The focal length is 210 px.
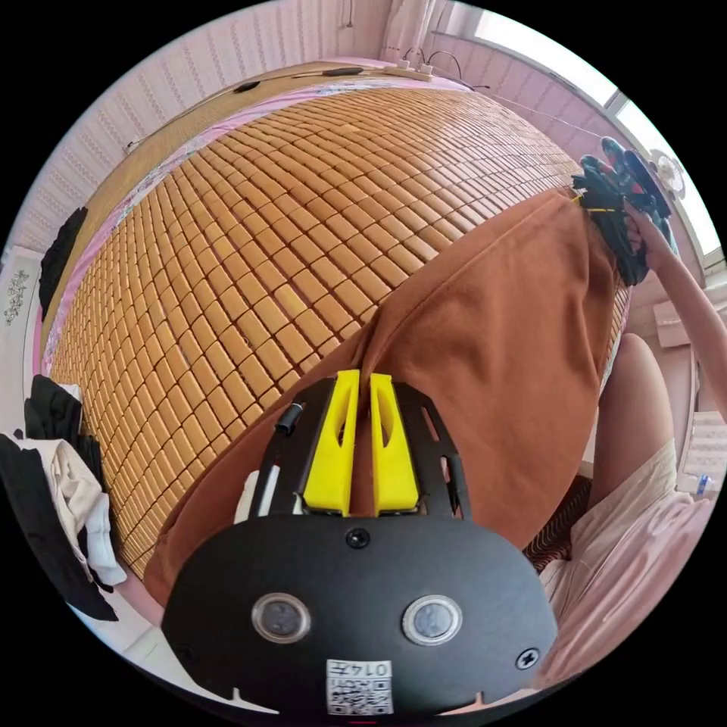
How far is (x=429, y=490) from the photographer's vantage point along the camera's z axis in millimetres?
62

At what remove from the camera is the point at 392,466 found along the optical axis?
0.071m

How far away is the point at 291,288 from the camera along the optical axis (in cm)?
18.6

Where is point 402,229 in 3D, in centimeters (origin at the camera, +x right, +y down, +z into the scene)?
(3.8, -15.2, 19.7)

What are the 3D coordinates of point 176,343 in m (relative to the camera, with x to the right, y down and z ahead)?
(-0.202, -0.029, 0.172)

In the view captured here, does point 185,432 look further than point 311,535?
Yes

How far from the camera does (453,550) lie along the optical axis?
0.041 meters

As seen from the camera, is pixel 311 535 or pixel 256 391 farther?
pixel 256 391

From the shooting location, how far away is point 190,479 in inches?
6.13

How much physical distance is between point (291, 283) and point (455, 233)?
0.607 ft

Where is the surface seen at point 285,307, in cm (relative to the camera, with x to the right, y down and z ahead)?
(-7.6, -5.9, 18.4)

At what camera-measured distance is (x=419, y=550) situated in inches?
1.65

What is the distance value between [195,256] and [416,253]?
0.256 meters

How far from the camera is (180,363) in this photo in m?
0.170

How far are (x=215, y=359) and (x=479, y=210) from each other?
13.67 inches

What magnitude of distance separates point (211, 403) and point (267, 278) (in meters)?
0.132

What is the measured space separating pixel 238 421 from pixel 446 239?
0.909 feet

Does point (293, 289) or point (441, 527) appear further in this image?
point (293, 289)

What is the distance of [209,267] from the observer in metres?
0.181

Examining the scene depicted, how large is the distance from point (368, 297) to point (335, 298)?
30 millimetres

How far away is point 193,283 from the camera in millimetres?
178
